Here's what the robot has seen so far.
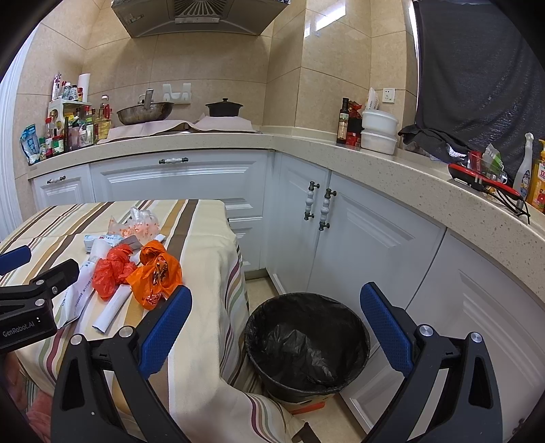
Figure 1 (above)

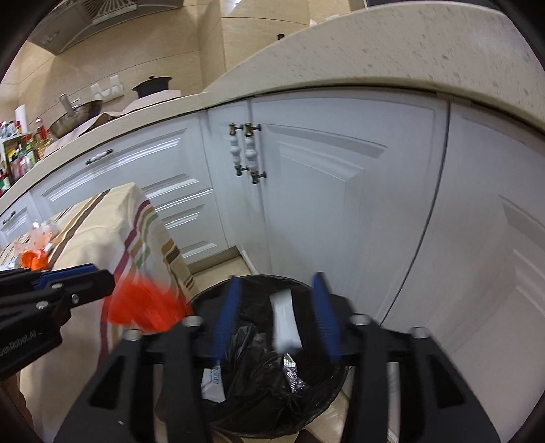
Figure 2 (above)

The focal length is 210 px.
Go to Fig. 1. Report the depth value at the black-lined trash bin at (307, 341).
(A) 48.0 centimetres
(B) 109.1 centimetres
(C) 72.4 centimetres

A

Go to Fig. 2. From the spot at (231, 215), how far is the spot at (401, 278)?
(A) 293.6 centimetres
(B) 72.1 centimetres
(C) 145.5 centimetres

B

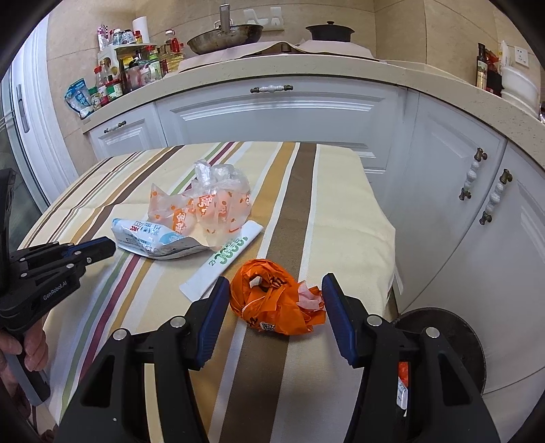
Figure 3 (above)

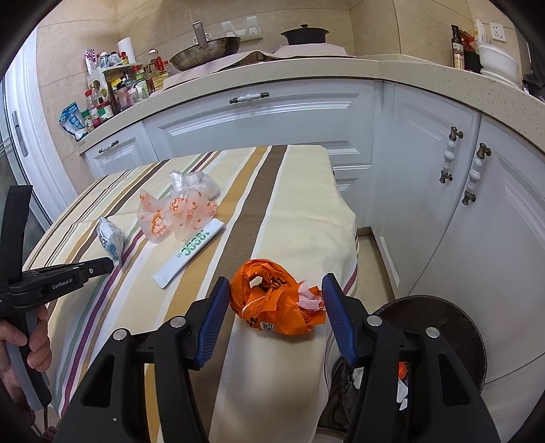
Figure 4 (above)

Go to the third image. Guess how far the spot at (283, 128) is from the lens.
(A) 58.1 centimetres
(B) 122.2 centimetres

A

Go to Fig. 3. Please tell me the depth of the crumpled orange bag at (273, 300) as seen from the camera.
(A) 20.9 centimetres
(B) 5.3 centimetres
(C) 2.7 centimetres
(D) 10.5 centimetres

D

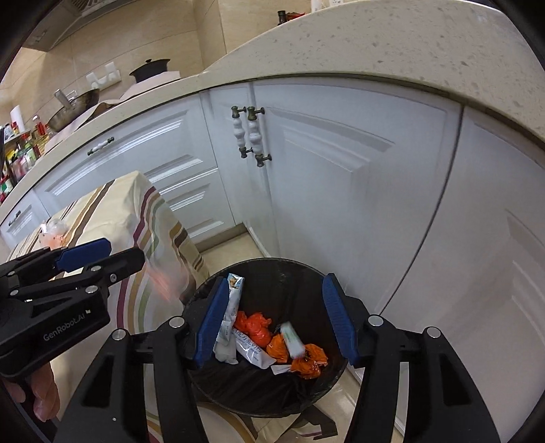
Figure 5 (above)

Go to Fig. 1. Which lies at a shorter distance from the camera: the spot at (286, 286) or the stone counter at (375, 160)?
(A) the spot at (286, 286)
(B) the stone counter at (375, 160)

B

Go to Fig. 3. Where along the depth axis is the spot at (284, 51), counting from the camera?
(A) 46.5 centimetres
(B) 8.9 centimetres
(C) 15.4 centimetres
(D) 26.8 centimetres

A

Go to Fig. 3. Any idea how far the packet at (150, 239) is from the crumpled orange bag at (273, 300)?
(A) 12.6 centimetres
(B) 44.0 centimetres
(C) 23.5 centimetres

A

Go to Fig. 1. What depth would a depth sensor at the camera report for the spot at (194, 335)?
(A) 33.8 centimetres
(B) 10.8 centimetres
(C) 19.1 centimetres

C

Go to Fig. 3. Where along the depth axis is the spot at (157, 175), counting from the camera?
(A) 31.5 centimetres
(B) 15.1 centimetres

A

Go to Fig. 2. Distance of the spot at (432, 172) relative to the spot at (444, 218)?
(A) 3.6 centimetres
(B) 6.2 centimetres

A

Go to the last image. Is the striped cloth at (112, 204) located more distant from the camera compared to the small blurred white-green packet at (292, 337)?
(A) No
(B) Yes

A

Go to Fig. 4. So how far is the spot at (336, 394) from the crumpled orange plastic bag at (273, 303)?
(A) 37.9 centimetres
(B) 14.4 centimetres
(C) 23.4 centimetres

C

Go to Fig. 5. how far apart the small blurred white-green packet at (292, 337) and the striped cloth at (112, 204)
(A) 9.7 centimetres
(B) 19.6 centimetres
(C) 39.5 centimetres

C

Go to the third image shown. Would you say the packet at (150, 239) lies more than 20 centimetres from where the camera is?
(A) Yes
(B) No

B

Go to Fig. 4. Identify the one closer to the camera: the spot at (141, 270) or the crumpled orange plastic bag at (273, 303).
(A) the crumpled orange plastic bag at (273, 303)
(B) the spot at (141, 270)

A

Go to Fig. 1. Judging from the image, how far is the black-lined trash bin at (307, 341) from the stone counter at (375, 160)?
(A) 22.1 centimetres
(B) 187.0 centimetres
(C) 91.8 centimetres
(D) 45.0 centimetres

D

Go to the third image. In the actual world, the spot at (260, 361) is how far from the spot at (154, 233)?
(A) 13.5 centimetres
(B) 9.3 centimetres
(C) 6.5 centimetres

A

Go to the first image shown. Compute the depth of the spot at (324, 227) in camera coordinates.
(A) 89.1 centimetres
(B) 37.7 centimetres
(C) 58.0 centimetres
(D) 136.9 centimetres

C

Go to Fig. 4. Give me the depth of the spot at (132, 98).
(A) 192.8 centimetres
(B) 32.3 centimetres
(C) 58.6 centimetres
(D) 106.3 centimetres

C

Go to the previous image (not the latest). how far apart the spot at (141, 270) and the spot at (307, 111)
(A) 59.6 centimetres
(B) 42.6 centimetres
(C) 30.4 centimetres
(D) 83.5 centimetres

A

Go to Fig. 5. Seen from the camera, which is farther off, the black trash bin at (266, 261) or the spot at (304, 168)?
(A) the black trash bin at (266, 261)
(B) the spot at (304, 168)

A

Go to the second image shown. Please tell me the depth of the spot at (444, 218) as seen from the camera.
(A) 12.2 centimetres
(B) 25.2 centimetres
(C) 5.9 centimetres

A

